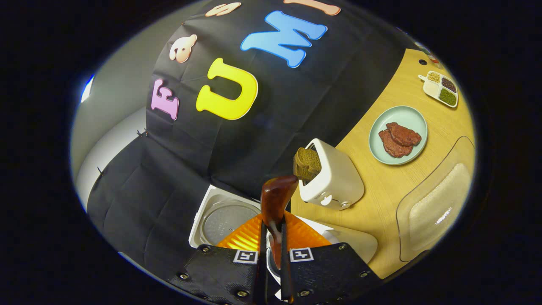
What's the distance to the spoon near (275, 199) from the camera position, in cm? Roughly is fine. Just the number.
10
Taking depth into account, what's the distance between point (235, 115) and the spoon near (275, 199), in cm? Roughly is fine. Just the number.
61
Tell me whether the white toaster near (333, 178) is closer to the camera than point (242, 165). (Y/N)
Y
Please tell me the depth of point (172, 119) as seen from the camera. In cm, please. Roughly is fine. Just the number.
68
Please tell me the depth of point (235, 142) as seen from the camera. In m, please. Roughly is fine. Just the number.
0.72
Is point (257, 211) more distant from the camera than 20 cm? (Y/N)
Y
